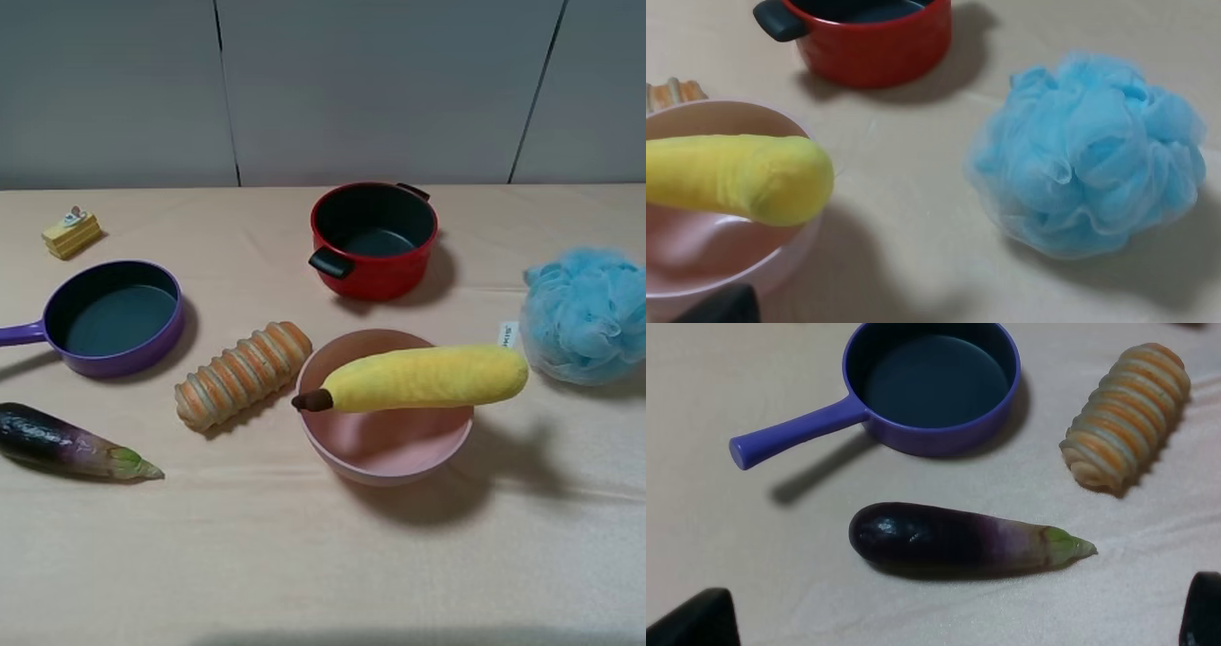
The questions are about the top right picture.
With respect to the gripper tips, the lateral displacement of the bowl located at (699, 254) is 186 mm left.
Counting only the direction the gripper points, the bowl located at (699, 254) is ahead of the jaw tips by 282 mm.
